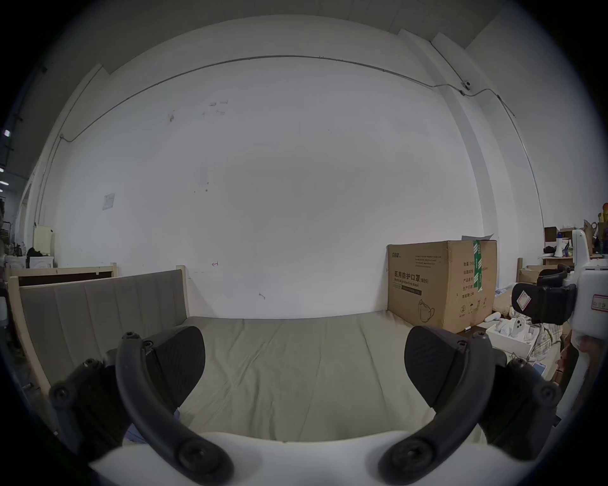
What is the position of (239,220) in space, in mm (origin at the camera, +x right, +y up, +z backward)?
(-449, 162, -1200)

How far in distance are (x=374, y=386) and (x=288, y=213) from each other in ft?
3.604

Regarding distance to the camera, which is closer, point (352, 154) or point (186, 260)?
point (186, 260)

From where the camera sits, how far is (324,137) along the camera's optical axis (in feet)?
4.212

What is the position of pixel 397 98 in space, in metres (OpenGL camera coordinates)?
(1.033, 1.609, -1.388)

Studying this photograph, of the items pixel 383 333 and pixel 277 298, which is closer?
pixel 383 333

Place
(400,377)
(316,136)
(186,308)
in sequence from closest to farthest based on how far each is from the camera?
(400,377) < (186,308) < (316,136)

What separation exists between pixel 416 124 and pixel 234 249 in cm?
212.0

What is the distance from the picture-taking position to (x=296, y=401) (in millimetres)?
406

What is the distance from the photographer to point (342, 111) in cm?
131.4

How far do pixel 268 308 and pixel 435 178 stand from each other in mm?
1865

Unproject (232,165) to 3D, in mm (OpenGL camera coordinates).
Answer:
(-544, 590, -1213)

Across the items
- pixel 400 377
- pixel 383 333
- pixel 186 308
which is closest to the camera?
pixel 400 377

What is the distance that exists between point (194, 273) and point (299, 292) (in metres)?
0.783

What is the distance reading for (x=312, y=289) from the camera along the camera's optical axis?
121.8 cm

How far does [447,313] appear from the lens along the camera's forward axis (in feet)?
2.134

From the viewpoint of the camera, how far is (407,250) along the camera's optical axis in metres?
1.026

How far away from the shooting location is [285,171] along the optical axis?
4.079ft

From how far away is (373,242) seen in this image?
4.174 feet

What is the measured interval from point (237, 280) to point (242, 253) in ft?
0.636

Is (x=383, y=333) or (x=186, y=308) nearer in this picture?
(x=383, y=333)

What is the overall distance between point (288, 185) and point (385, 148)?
36.07 inches

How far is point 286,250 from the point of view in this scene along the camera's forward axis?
47.90 inches
